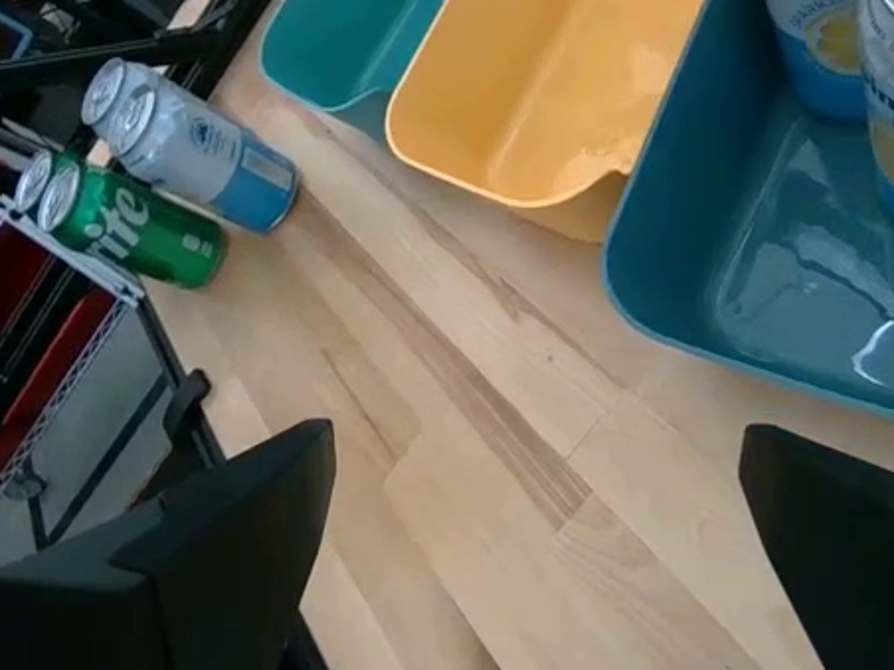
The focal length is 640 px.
If someone looks at this photo as it is, which side, left or right, should they search for the blue soda can seen at 188,151? Format: JSON
Answer:
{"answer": "left"}
Suppose you stand behind the camera facing the same way. Which shoulder, left or right, is the blue tray seen at 764,273 closer to? Format: JSON
Answer:
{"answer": "right"}
If the image were cropped to keep only x >= width / 2, would the part of the blue tray seen at 764,273 be cut out? Format: JSON
Answer:
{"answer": "no"}
